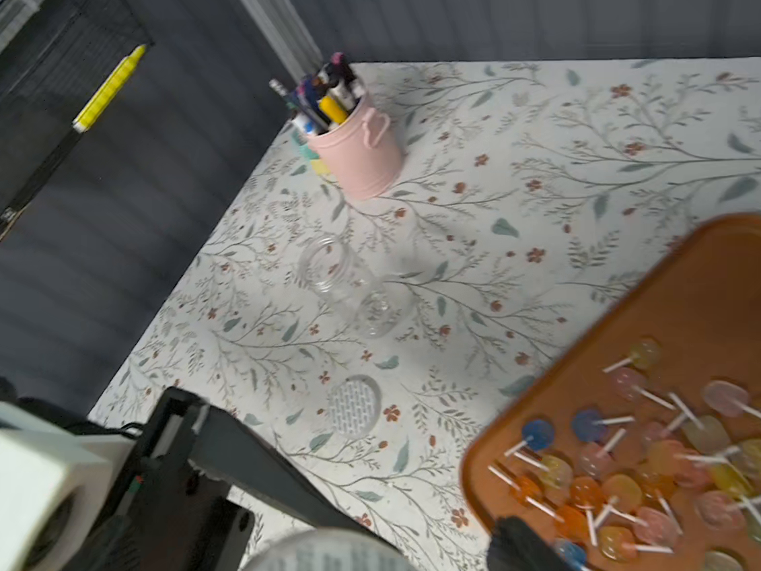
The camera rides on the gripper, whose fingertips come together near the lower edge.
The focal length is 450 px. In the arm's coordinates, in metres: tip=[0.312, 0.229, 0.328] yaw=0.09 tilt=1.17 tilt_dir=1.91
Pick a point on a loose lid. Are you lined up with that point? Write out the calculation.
Loose lid: pixel (353, 406)
Spot straight below the gripper: (322, 545)
Error right in the picture ≈ -0.144 m (as if seen from straight overhead; perspective puts the point's pixel right of the landing spot)
Error up in the picture ≈ 0.170 m
Picture right, in the arm's axes = (cos(yaw), sin(yaw)) = (cos(0.09), sin(0.09)) = (0.996, 0.090)
Picture up, in the arm's axes = (-sin(yaw), cos(yaw)) = (-0.090, 0.996)
Move = error right × picture right + error up × picture up = -0.144 × (0.996, 0.090) + 0.170 × (-0.090, 0.996) = (-0.159, 0.156) m
Target = tip + move = (0.312, 0.229) + (-0.159, 0.156) = (0.153, 0.385) m
Distance to move = √((-0.159)² + 0.156²) = 0.223 m
Lined up (within 0.02 m)? 0.223 ≥ 0.02, so no
